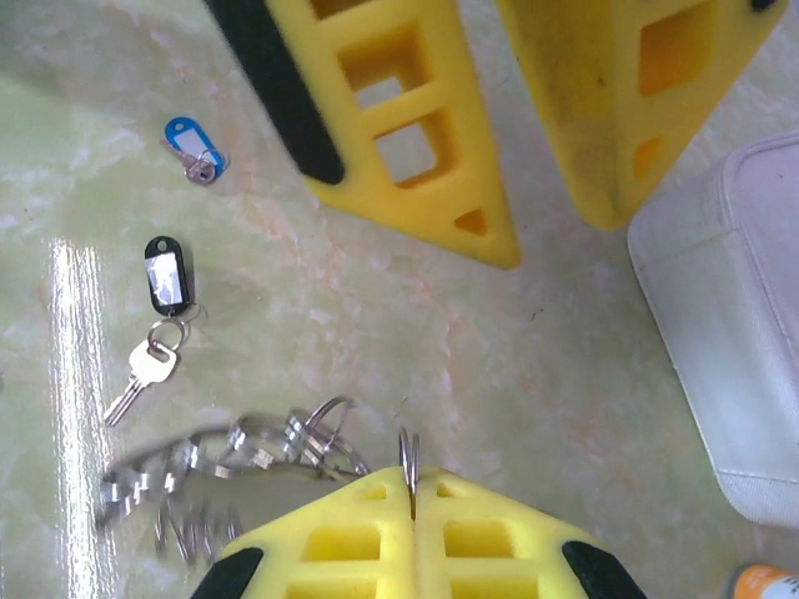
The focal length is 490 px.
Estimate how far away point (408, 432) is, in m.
0.31
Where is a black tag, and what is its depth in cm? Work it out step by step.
Location: (165, 267)
Opposite edges: (159, 236), (174, 314)
Apparent span = √((174 − 159)² + (314 − 236)²) = 79 px
True span ≈ 4.9 cm
Distance = focal length × true span / apparent span = 490 × 4.9 / 79 = 30.4 cm
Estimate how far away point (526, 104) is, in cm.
38.7
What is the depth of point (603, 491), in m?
0.33
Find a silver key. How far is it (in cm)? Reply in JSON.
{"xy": [147, 368], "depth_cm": 28.3}
